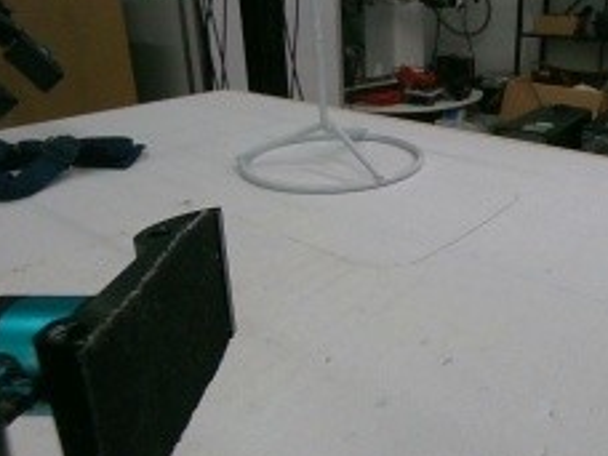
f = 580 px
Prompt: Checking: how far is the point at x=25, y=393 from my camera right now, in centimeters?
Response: 6.9 cm.

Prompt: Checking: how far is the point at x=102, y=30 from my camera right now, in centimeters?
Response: 192.7 cm.

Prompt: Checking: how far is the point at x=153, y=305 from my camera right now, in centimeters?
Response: 7.8 cm.

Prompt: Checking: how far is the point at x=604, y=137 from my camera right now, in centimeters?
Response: 156.1 cm.

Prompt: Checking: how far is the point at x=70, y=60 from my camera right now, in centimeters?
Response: 187.6 cm.

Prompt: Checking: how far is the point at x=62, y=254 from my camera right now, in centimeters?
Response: 32.8 cm.

